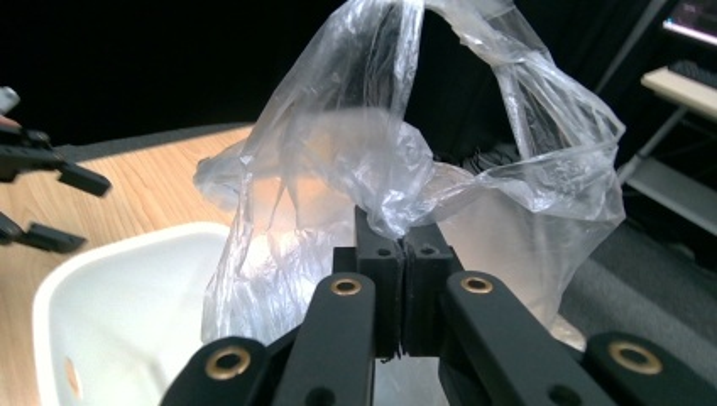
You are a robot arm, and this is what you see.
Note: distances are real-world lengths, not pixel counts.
Based on this photo, what's the distance between pixel x=702, y=192 and pixel x=92, y=224? Answer in a sentence. Answer: Going straight from pixel x=702, y=192 to pixel x=92, y=224 covers 2.09 meters.
Based on this photo, what's the distance between pixel x=579, y=68 and pixel x=707, y=207? Answer in a sentence. Answer: Going straight from pixel x=579, y=68 to pixel x=707, y=207 covers 0.88 meters.
Based on this photo, what's the distance between pixel x=587, y=39 and pixel x=646, y=310? Answer in a sentence. Answer: Going straight from pixel x=587, y=39 to pixel x=646, y=310 covers 1.31 meters.
What's the range from the camera to pixel x=92, y=224? Answer in a sentence. Answer: Pixel x=92, y=224 appears at a camera distance of 0.44 meters.
Looking at this photo, what's the depth of pixel x=479, y=80? Answer in a sentence. Answer: The distance from the camera to pixel x=479, y=80 comes out to 1.53 meters.
what is distance of pixel x=702, y=192 to the camera
Answer in a sentence. Answer: In camera coordinates, pixel x=702, y=192 has a depth of 1.54 meters.
Need the closer of pixel x=646, y=310 and pixel x=587, y=39 to the camera. Answer in a sentence. Answer: Comparing pixel x=646, y=310 and pixel x=587, y=39, the smaller distance from the camera belongs to pixel x=646, y=310.
